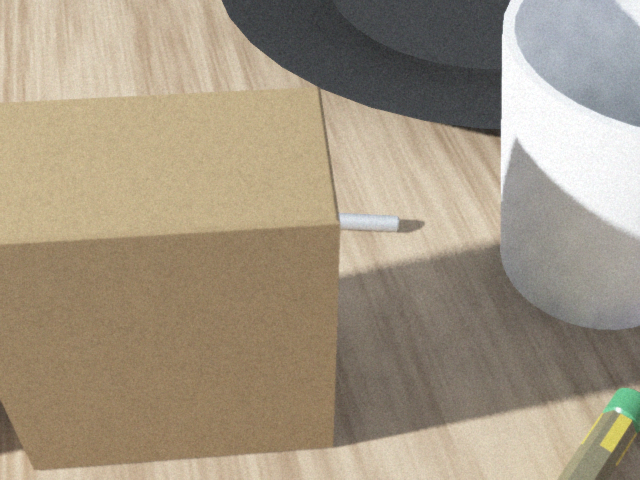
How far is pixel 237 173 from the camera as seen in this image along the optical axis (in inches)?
7.39

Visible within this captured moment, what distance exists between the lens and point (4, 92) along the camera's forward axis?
35.6 cm

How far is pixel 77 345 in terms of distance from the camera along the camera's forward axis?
20.0 centimetres

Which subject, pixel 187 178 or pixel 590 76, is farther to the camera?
pixel 590 76

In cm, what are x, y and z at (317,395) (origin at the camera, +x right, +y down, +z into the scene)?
(-0.1, 4.0, 22.4)

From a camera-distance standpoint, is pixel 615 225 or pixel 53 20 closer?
pixel 615 225

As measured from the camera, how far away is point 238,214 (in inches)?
7.05

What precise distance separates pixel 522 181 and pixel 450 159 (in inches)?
3.30

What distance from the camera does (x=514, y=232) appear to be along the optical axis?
10.56 inches

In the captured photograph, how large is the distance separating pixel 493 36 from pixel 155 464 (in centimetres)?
23.9

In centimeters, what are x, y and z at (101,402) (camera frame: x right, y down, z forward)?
(-5.5, 4.1, 21.8)

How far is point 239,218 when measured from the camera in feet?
0.58

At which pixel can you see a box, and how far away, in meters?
(168,276), 0.186 meters

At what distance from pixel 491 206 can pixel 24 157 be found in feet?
0.58

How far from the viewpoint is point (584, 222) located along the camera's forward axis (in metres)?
0.24

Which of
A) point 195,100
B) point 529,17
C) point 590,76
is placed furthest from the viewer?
point 590,76

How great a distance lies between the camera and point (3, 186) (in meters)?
0.18

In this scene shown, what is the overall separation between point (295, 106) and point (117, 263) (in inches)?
2.22
